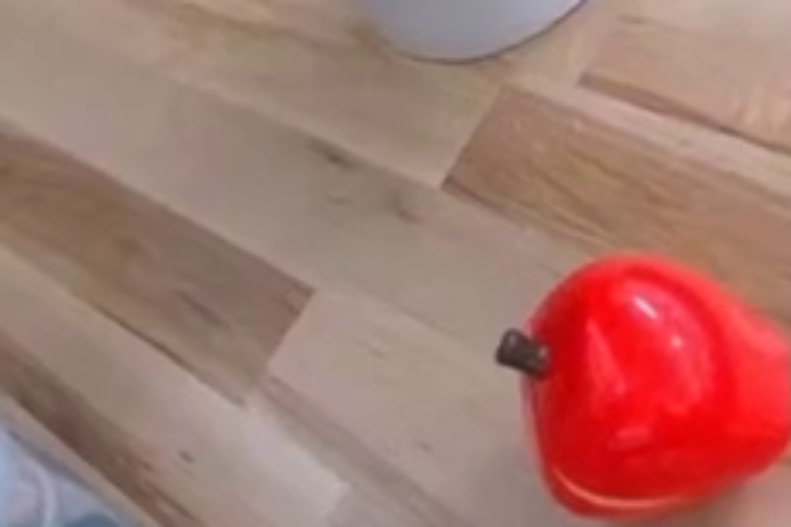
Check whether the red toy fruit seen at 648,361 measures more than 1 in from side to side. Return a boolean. True
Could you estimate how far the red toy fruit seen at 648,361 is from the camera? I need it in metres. ~0.232 m
